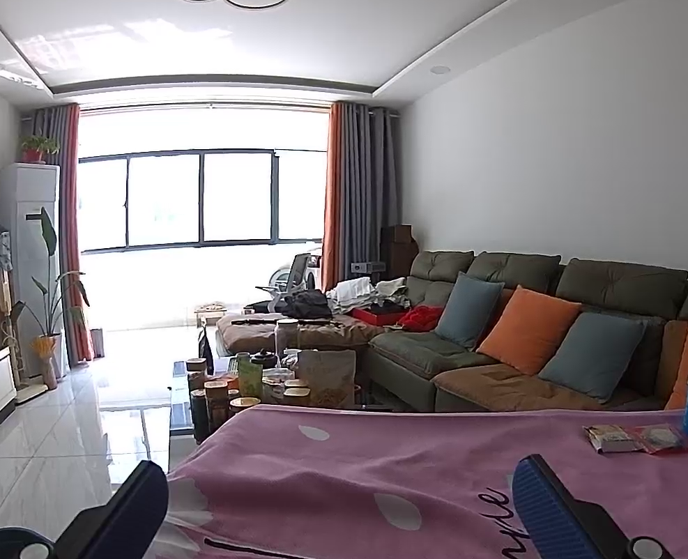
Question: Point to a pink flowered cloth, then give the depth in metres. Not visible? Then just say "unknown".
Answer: (335,484), 0.29 m

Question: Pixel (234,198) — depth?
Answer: 5.01 m

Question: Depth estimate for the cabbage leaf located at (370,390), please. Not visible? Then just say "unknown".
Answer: unknown

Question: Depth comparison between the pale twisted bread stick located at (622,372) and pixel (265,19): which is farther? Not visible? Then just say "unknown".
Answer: unknown

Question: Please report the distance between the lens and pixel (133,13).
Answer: 2.02 m

